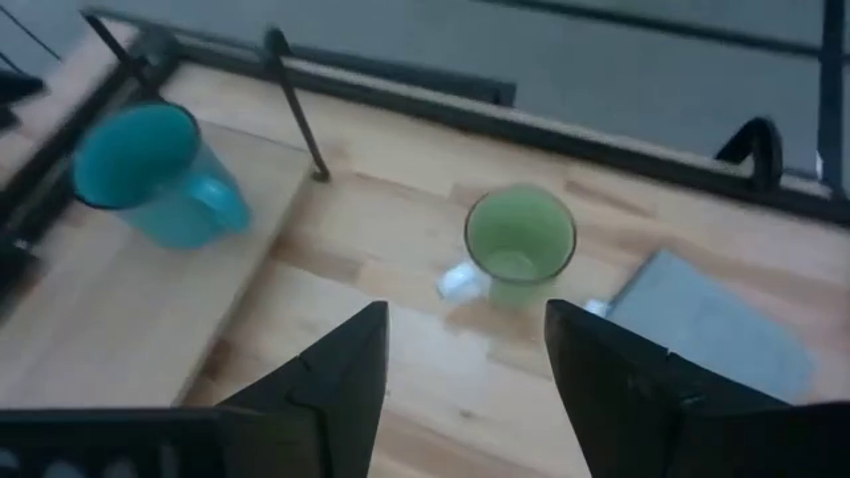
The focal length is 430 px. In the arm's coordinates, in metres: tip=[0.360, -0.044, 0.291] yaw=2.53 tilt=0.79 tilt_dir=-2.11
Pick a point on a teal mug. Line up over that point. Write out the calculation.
Teal mug: at (149, 173)
Going straight down, the gripper lands at: (461, 403)
Error right in the picture ≈ -0.295 m
Error up in the picture ≈ 0.203 m
Picture right, in the arm's axes = (cos(yaw), sin(yaw)) = (cos(2.53), sin(2.53)) = (-0.819, 0.574)
Picture up, in the arm's axes = (-sin(yaw), cos(yaw)) = (-0.574, -0.819)
Move = error right * picture right + error up * picture up = -0.295 * (-0.819, 0.574) + 0.203 * (-0.574, -0.819) = (0.125, -0.336) m
Goal = tip + move = (0.360, -0.044) + (0.125, -0.336) = (0.485, -0.380) m
Length of the move = sqrt(0.125^2 + (-0.336)^2) = 0.358 m
Lined up already (within 0.02 m)? 0.358 >= 0.02, so no
